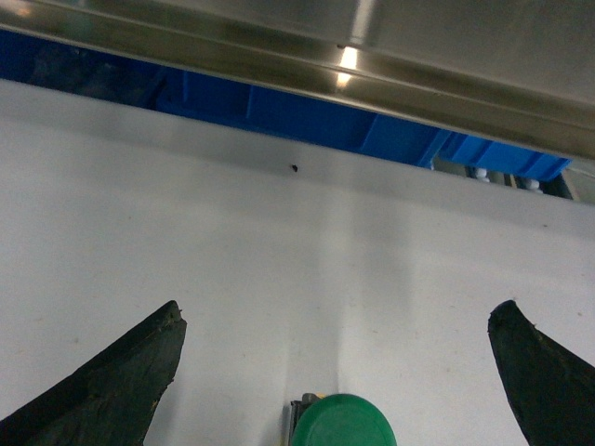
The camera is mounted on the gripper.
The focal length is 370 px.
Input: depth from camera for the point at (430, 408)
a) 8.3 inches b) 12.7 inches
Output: a)
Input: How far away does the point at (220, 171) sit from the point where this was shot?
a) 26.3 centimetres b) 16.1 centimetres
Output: a)
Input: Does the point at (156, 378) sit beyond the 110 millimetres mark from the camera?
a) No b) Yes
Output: a)
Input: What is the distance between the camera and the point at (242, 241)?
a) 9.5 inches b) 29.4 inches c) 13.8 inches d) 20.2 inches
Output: a)
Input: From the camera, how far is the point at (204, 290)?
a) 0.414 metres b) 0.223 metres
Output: b)
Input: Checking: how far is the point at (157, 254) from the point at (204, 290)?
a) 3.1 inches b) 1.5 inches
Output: b)
